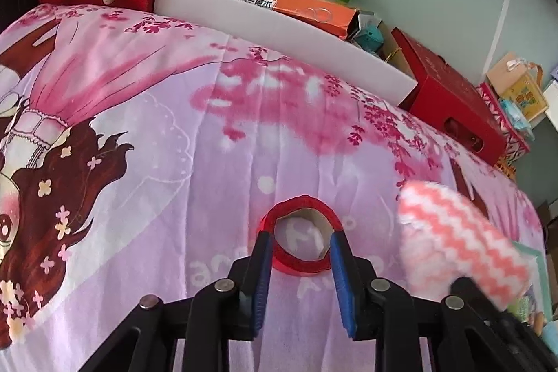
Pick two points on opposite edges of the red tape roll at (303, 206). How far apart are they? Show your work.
True size ≈ 4.9 cm
Edges: (288, 200), (318, 272)
Size in pixels = sqrt((318 - 288)^2 + (272 - 200)^2) = 78 px
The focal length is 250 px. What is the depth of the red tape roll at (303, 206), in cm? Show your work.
Distance from the camera = focal length * true size / size in pixels = 250 * 4.9 / 78 = 15.7 cm
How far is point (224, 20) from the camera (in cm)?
27.0
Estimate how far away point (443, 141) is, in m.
0.338
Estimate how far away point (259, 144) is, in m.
0.190
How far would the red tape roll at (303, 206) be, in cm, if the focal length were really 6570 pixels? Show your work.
Distance from the camera = focal length * true size / size in pixels = 6570 * 4.9 / 78 = 412.7 cm
